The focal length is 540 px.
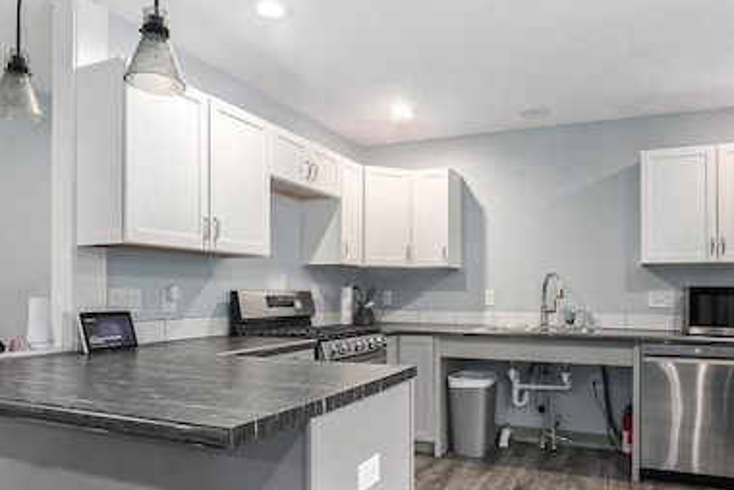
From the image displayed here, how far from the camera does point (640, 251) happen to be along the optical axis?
379 cm

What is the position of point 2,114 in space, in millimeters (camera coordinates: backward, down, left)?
(-2121, -438, 1250)

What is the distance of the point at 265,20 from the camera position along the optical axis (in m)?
2.87

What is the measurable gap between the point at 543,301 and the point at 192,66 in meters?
2.89

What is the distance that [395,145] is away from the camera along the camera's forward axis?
5.00 m

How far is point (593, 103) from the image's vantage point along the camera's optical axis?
149 inches

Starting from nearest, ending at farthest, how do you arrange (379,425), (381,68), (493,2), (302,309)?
(379,425) → (493,2) → (381,68) → (302,309)

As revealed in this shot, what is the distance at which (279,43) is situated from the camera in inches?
122

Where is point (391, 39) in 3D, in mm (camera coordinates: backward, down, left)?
(-3005, -1078, -151)

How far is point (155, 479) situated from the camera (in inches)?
58.0

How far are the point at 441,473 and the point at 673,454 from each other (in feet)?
4.77

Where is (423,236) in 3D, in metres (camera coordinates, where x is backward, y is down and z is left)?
(-4.32, -0.06, -0.48)

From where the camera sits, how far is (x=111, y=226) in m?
2.53

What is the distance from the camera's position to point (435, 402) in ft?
12.3

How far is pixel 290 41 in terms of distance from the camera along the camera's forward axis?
308 cm

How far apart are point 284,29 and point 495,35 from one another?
3.56ft

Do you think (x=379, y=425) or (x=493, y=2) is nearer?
(x=379, y=425)

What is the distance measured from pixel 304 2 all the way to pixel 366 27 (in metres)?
0.35

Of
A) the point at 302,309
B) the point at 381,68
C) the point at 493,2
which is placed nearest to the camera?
the point at 493,2

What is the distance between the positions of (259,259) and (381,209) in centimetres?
109

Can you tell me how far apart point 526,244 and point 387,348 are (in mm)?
1450

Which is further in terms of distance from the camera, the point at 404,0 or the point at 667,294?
the point at 667,294

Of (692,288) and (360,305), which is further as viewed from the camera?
(360,305)
